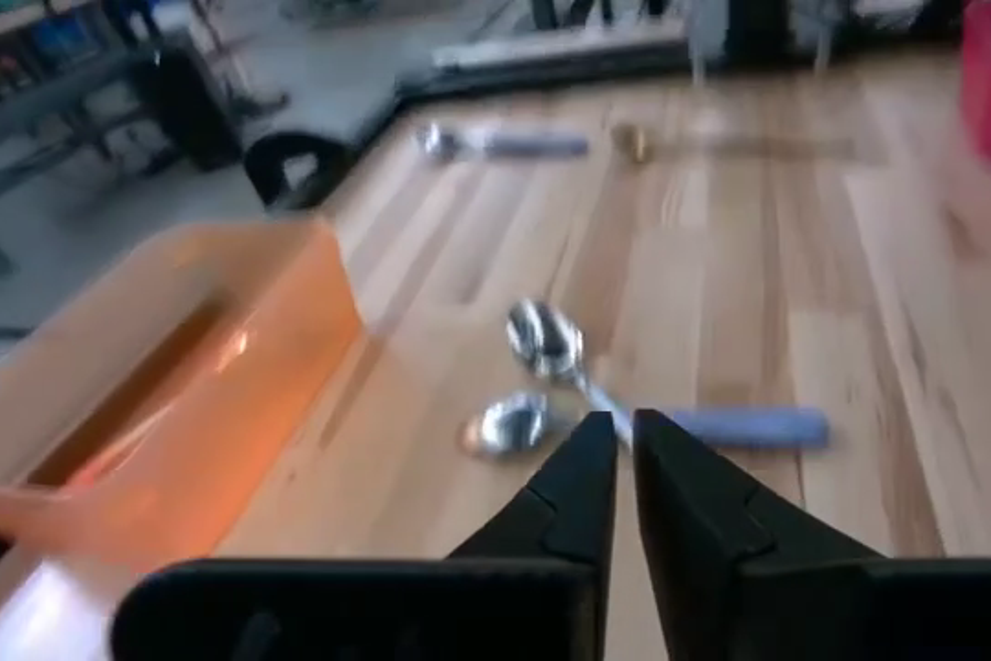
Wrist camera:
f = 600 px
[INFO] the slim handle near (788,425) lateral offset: right 0.08 meters
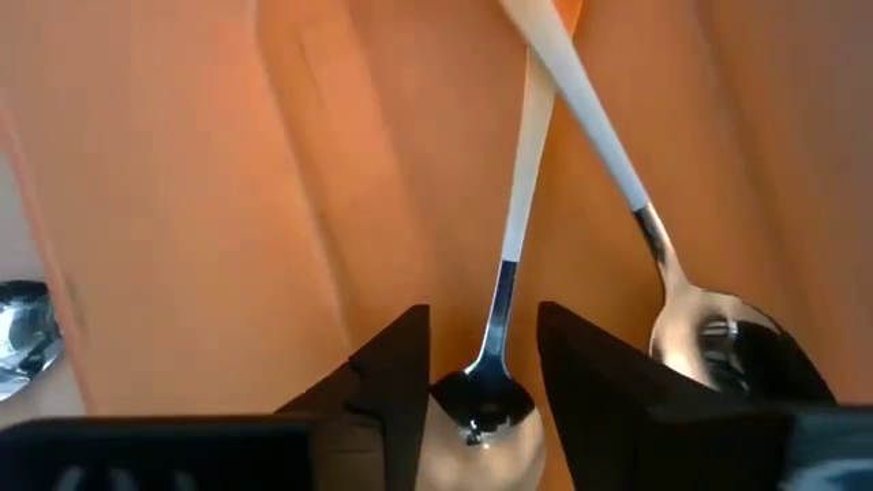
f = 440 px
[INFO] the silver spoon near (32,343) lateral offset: left 0.13 meters
